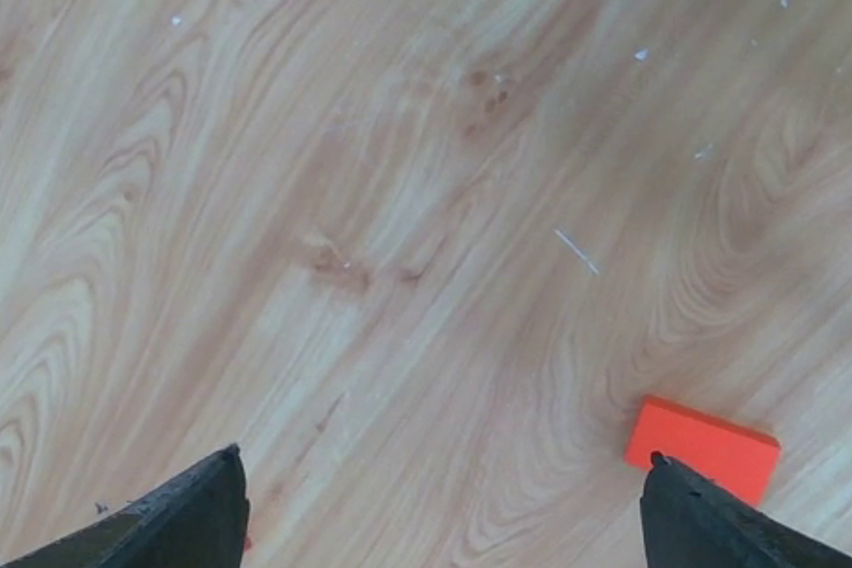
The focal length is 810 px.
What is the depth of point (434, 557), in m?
0.342
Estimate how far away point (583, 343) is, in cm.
30.6
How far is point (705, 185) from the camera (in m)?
0.283
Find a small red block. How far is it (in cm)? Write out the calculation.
Position in the image: (730, 451)
Edge pixels: (635, 428), (771, 473)
Size in the image = √((771 - 635)² + (473 - 428)²) = 143 px
Actual size ≈ 5.0 cm
Distance from the camera = focal length · actual size / size in the image = 810 · 5.0 / 143 = 28.3 cm
